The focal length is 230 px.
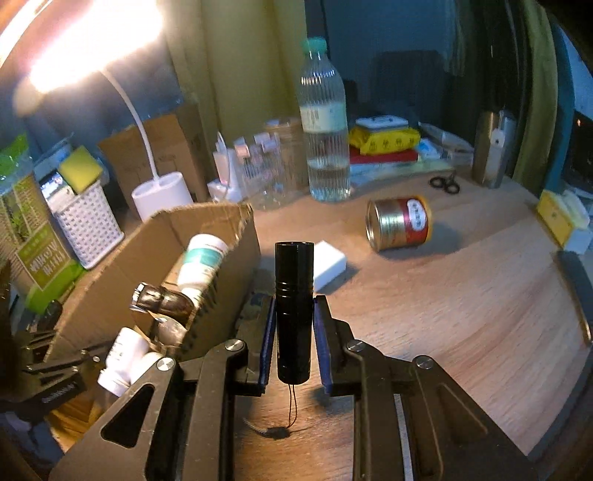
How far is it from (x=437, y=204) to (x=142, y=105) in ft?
1.83

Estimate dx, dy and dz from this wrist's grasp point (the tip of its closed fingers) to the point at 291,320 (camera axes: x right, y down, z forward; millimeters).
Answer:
(-2, 1, -25)

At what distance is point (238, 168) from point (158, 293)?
24.7cm

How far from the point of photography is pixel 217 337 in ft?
0.49

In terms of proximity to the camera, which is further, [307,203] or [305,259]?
[307,203]

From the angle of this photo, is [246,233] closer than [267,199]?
Yes

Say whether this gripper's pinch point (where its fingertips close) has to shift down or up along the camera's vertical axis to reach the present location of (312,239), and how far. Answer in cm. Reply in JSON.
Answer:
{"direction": "up", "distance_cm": 3.9}

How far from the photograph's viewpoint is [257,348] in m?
0.08

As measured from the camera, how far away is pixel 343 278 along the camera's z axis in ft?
0.73

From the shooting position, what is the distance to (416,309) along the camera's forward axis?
180 mm

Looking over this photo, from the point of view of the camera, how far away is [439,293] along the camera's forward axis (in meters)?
0.19

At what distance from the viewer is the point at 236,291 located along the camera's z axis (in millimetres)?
184

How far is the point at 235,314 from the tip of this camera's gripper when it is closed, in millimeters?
79

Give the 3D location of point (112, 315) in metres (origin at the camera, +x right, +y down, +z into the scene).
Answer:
(-0.178, 0.072, 0.166)

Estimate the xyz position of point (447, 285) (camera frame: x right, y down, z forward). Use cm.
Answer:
(15.7, 4.4, 19.2)

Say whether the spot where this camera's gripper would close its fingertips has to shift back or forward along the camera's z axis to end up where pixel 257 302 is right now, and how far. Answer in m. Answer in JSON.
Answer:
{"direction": "forward", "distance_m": 0.078}

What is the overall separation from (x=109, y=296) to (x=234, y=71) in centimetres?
40.9

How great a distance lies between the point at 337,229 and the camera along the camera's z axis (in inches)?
11.20

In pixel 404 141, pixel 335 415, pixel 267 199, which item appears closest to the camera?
pixel 335 415

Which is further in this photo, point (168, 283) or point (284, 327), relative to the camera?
point (168, 283)

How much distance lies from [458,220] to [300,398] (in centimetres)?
30.0

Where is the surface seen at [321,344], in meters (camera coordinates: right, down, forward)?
(0.011, 0.040, 0.084)

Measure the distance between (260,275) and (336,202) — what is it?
0.17 metres

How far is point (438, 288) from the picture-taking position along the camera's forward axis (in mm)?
191

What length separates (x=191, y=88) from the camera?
0.33 m

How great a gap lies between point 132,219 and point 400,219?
45.7cm

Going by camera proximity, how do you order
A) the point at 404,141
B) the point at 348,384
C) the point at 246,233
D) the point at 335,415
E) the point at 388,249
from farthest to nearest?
1. the point at 404,141
2. the point at 388,249
3. the point at 246,233
4. the point at 335,415
5. the point at 348,384
